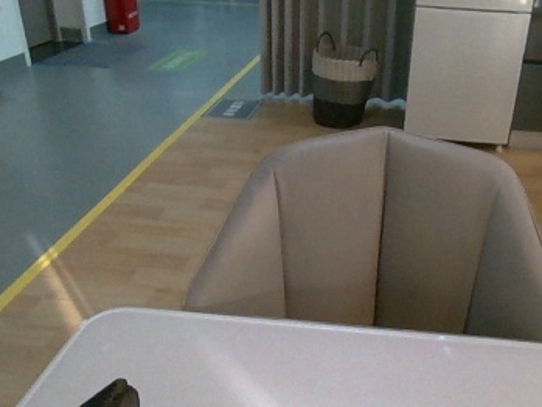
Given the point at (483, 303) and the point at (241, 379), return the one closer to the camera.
point at (241, 379)
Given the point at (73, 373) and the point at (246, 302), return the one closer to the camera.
point at (73, 373)
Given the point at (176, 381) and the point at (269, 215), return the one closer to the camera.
point at (176, 381)
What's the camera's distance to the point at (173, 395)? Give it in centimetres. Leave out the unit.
63
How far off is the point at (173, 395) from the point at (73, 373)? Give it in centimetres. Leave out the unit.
12
